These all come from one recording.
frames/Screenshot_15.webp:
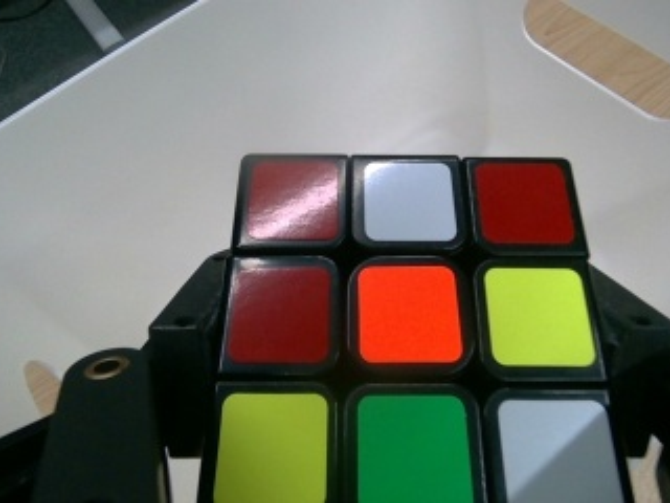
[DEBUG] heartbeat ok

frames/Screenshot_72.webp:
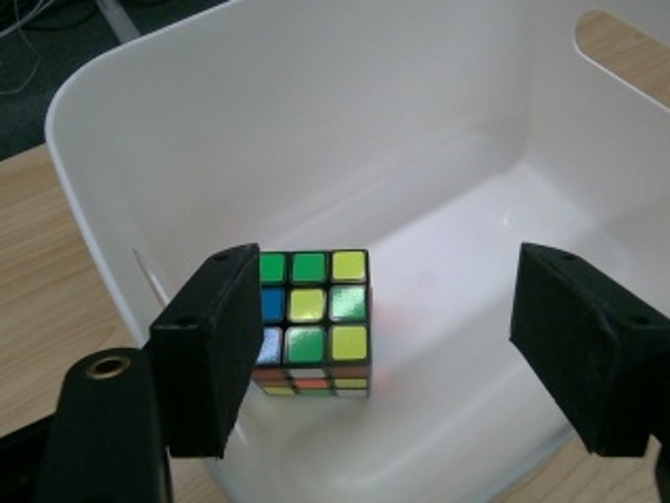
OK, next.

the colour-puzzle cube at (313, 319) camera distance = 20.0 centimetres
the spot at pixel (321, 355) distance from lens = 19.2 centimetres
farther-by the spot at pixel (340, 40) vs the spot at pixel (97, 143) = 5.0 centimetres
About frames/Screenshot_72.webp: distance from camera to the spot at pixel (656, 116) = 23.0 centimetres
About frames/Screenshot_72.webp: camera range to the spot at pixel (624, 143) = 25.1 centimetres
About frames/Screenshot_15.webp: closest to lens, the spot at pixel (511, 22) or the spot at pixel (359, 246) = the spot at pixel (359, 246)
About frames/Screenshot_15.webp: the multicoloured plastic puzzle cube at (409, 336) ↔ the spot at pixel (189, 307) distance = 3.7 centimetres
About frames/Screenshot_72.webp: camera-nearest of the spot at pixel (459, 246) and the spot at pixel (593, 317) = the spot at pixel (593, 317)
